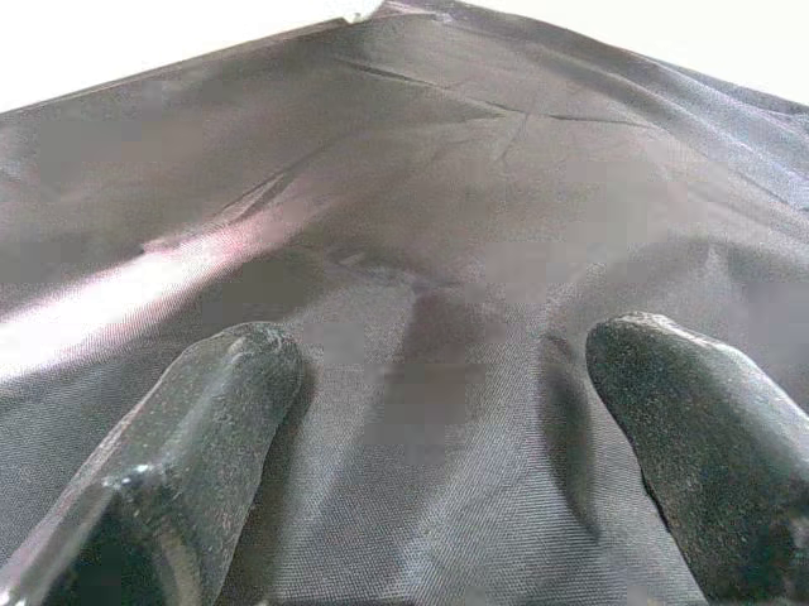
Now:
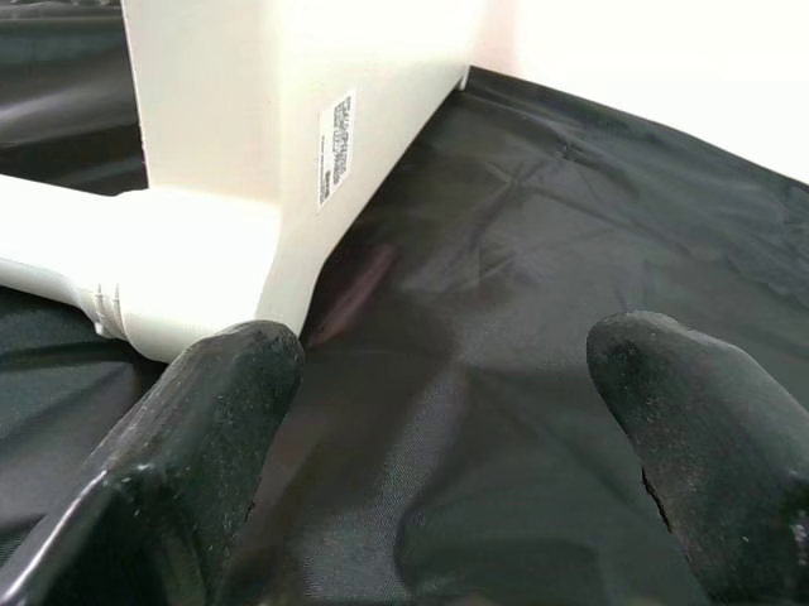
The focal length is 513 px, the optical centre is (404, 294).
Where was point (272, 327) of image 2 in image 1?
on the gripper
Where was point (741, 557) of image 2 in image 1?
on the gripper
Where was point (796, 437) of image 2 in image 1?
on the gripper
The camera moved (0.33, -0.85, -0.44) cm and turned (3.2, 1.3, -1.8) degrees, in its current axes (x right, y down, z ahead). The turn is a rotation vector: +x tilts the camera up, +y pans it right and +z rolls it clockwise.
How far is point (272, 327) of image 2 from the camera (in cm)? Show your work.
Match in image 1: it moves with the camera, so can't triangulate
Depth ≈ 9.2 cm
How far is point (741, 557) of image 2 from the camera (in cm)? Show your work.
Match in image 1: it moves with the camera, so can't triangulate
Depth ≈ 6.1 cm
